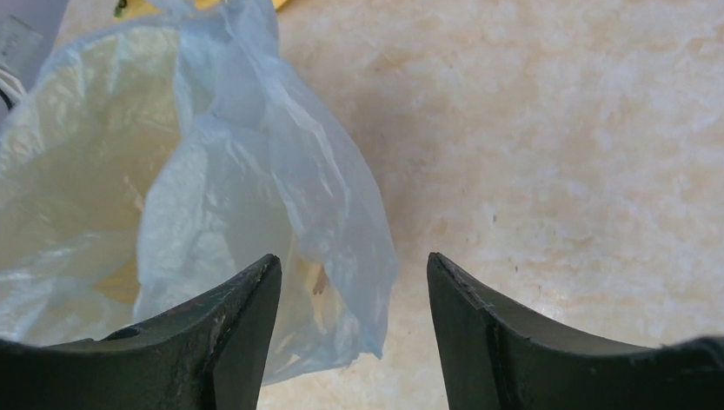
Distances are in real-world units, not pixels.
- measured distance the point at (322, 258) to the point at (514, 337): 5 inches
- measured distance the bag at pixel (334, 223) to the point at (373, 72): 13 inches
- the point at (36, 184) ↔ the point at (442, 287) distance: 11 inches
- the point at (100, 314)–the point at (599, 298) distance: 17 inches
